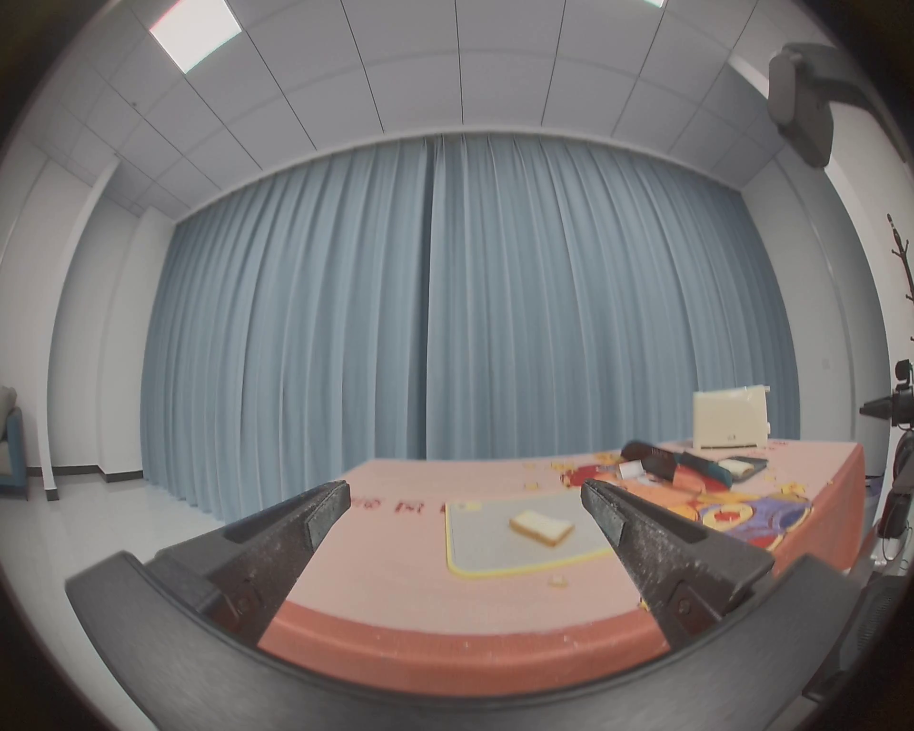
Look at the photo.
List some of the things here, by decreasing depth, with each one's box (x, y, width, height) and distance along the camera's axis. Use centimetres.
blue curtain: [141, 136, 658, 385]; 126.9 cm
grey cutting board: [447, 490, 164, 88]; 25.6 cm
bread slice: [509, 510, 65, 37]; 25.0 cm

